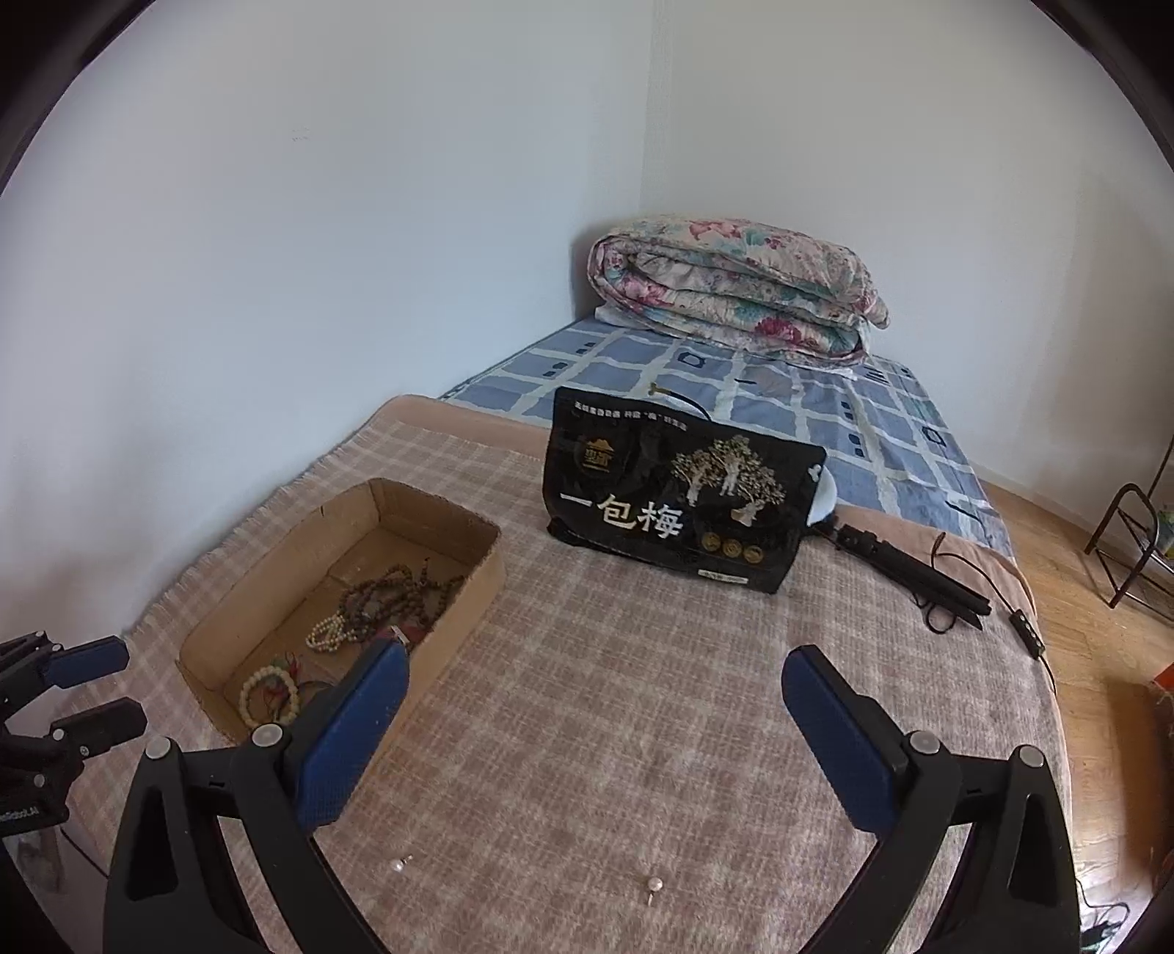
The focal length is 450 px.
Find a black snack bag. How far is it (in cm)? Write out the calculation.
Pixel: (650, 481)
Edges: (545, 455), (805, 523)
Size in the image = √((805 - 545)² + (523 - 455)²) = 269 px
Real size ≈ 23.5 cm
Depth = focal length × real size / size in the image = 450 × 23.5 / 269 = 39.3 cm
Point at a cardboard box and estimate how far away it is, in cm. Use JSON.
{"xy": [381, 525], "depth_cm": 42.8}
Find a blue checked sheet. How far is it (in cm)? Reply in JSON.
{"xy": [894, 459], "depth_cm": 66.3}
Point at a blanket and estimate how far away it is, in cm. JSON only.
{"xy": [748, 286], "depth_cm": 93.2}
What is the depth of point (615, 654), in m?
0.340
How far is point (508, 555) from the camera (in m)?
0.421
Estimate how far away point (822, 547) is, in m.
0.452
